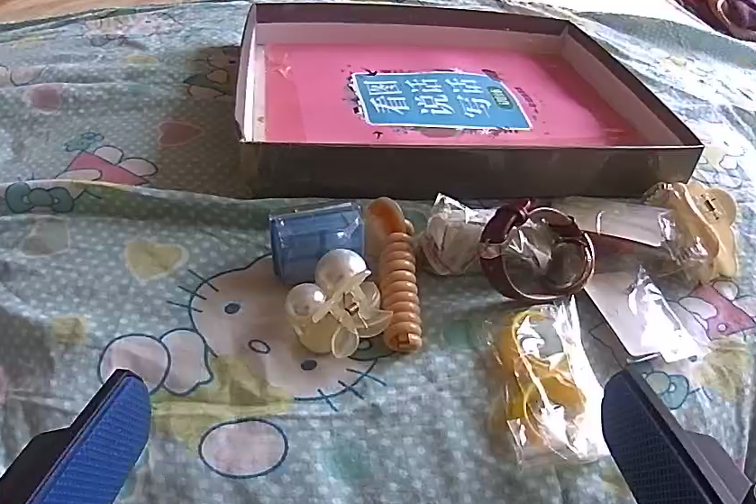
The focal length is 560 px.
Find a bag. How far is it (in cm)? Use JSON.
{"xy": [541, 387], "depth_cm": 22.9}
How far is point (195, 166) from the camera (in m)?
0.32
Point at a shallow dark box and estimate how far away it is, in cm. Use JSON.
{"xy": [468, 172], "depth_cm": 30.3}
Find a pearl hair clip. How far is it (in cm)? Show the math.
Position in the image: (333, 301)
Opposite edges: (314, 278), (362, 342)
Apparent size = √((362 − 314)² + (342 − 278)²) = 80 px
Real size ≈ 3.5 cm
Distance = focal length × real size / apparent size = 560 × 3.5 / 80 = 24.5 cm
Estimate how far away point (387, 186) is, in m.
0.30
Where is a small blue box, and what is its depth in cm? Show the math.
Position in the image: (314, 238)
Opposite edges: (271, 251), (364, 235)
Apparent size = √((364 − 271)² + (251 − 235)²) = 94 px
Real size ≈ 4.3 cm
Distance = focal length × real size / apparent size = 560 × 4.3 / 94 = 25.6 cm
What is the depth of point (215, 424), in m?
0.21
